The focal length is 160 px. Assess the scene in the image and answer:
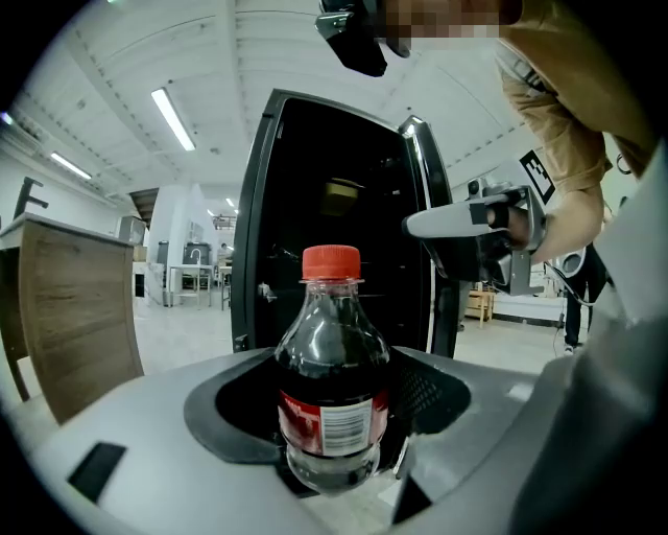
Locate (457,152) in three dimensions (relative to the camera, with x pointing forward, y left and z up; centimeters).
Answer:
(212.0, -238.4, 221.2)

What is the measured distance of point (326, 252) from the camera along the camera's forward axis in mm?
98

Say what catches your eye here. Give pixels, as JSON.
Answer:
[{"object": "open black fridge", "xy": [335, 199]}, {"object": "soda bottle", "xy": [332, 312]}]

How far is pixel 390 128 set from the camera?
340mm

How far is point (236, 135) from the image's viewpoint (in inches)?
76.98

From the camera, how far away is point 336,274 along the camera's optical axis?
0.316ft

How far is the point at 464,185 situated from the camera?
2576mm

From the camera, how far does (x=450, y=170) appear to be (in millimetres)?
2647

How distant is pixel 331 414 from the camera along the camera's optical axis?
0.275 feet

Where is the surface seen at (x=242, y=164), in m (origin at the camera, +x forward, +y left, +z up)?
(2.717, 1.911, 2.190)

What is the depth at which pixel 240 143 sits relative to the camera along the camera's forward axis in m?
2.152
